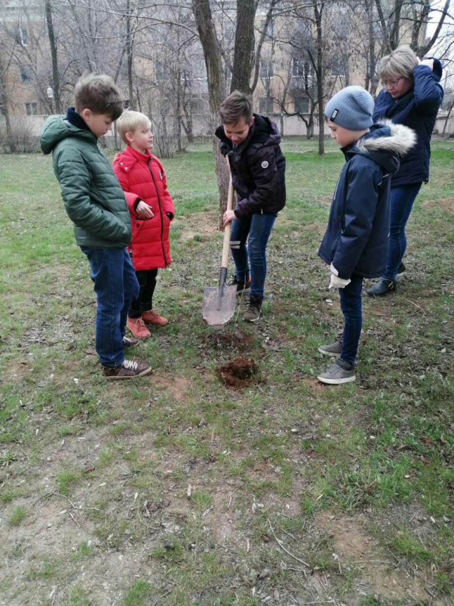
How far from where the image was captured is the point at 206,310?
3.71 meters

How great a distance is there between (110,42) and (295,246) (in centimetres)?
1896

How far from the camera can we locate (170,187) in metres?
12.2

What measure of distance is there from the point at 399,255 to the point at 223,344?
208 cm

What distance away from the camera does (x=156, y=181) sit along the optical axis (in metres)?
3.64

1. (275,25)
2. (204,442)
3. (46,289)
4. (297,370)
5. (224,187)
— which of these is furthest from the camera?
(275,25)

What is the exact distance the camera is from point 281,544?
2.10 meters

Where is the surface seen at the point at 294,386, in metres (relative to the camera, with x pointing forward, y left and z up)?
(3.27, -0.49, -0.61)

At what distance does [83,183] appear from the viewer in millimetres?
2682

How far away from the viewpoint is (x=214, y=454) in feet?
8.72

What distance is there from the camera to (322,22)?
69.8ft

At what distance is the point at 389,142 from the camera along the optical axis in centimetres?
264

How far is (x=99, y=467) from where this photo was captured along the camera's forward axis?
8.48 ft

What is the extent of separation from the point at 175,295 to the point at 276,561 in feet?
10.5

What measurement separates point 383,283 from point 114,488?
344 cm

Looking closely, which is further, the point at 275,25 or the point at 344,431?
the point at 275,25

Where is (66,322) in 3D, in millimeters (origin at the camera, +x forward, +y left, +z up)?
(4324, 1557, -192)

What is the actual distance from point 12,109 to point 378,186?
35.1m

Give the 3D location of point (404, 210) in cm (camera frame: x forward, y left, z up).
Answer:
(430, -171, 89)

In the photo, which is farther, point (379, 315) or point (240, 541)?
point (379, 315)

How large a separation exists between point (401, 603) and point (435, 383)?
5.68 ft

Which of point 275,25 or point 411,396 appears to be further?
point 275,25

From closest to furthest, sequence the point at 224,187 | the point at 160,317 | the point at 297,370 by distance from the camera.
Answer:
the point at 297,370
the point at 160,317
the point at 224,187
